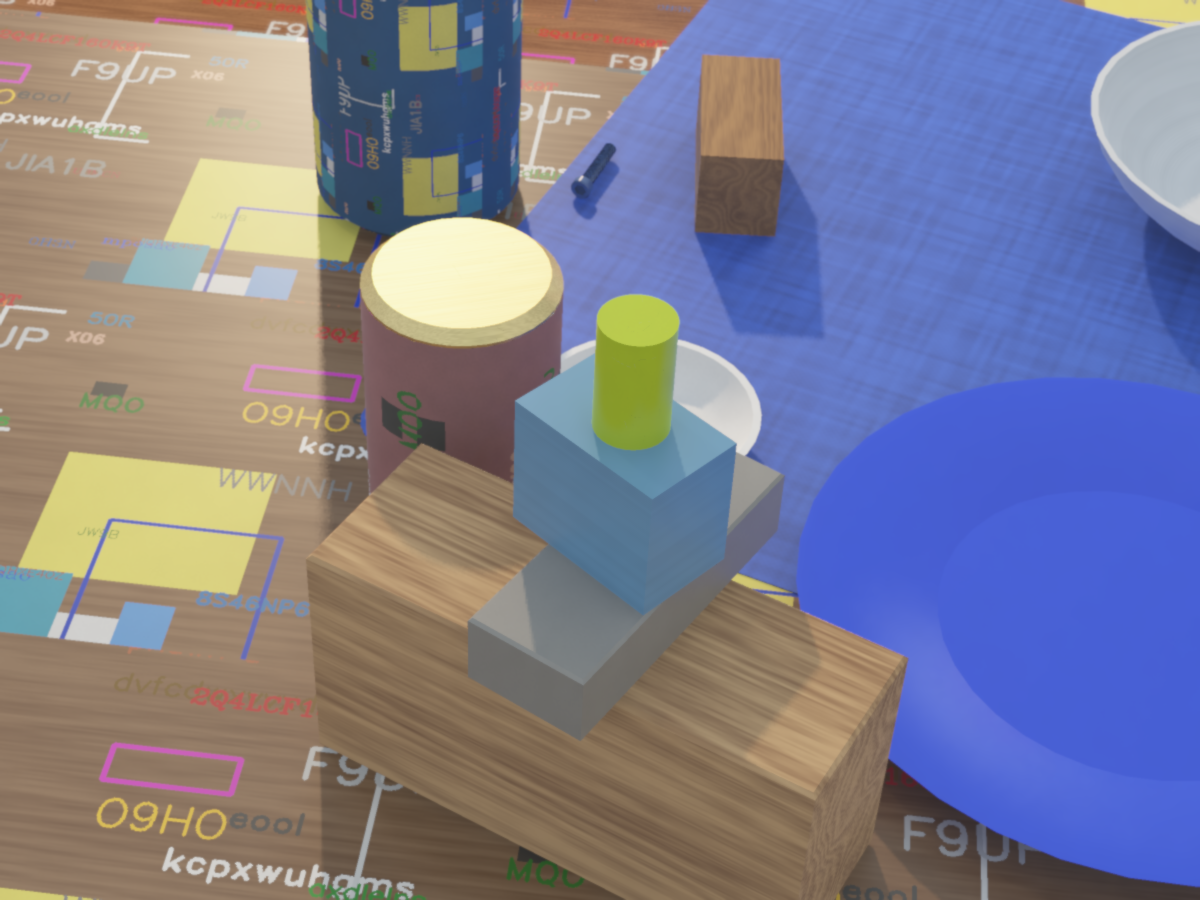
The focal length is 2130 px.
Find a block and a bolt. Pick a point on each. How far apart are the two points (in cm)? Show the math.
Block: pixel (621, 494), depth ~ 57.2 cm
Bolt: pixel (592, 172), depth ~ 93.3 cm
Offset across the image ~ 13.4 cm
Depth offset = 93.3 - 57.2 = 36.1 cm
Total distance = sqrt(offset across the image**2 + depth offset**2) = sqrt(13.4**2 + 36.1**2) = 38.5 cm
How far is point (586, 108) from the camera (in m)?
0.98
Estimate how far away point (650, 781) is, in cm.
61.5
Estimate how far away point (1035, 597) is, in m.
0.76
